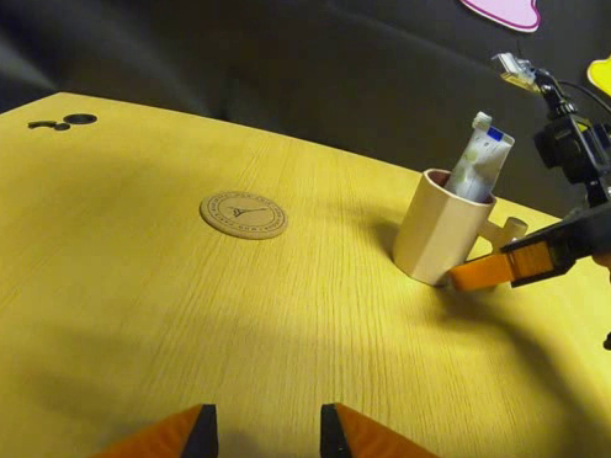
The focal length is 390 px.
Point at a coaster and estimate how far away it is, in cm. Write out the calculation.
Position in the image: (243, 216)
Edges: (200, 206), (285, 223)
Size in the image = sqrt((285 - 200)**2 + (223 - 206)**2) = 87 px
True size ~ 9.2 cm
Depth = focal length * true size / size in the image = 390 * 9.2 / 87 = 41.2 cm
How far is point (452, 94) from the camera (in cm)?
54.4
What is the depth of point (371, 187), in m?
0.547
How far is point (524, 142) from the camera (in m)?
0.571
